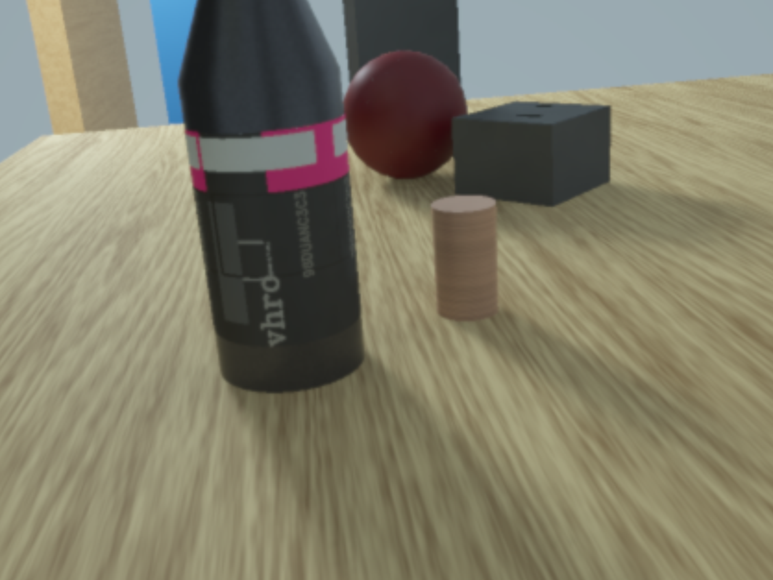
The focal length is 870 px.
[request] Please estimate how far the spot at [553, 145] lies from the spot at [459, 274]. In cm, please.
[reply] roughly 15.4 cm
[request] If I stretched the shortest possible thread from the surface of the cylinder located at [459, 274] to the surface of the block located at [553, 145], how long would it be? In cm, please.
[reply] roughly 13.0 cm
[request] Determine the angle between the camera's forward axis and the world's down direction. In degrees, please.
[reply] roughly 70°
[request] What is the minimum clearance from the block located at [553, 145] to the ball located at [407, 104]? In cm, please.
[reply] roughly 1.4 cm
